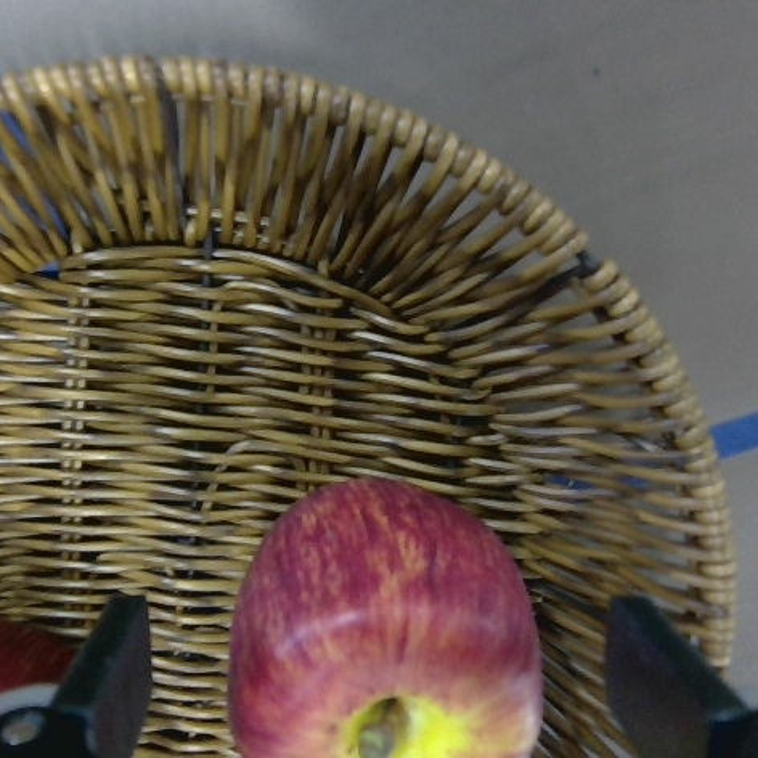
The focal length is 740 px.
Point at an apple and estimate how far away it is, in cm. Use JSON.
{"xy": [386, 633], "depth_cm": 12.5}
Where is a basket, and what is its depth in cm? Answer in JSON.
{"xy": [111, 304], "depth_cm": 17.8}
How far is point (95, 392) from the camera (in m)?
0.181
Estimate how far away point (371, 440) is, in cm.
18.5
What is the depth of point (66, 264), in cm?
17.5
